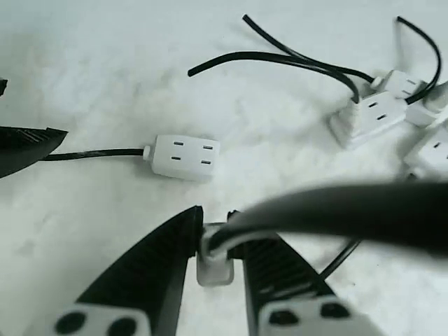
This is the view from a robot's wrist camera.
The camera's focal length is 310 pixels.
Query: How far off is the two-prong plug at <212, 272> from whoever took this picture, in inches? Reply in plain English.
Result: In this image, the depth of the two-prong plug at <212, 272> is roughly 5 in.
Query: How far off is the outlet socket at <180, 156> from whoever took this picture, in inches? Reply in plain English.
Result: In this image, the depth of the outlet socket at <180, 156> is roughly 9 in.
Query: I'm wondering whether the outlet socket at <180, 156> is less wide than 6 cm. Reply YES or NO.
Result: YES
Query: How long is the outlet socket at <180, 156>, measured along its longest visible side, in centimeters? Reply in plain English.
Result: From one end to the other, the outlet socket at <180, 156> is roughly 6 cm.
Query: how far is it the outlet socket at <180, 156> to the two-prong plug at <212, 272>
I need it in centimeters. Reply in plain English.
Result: The straight-line distance between the outlet socket at <180, 156> and the two-prong plug at <212, 272> is 12 cm.
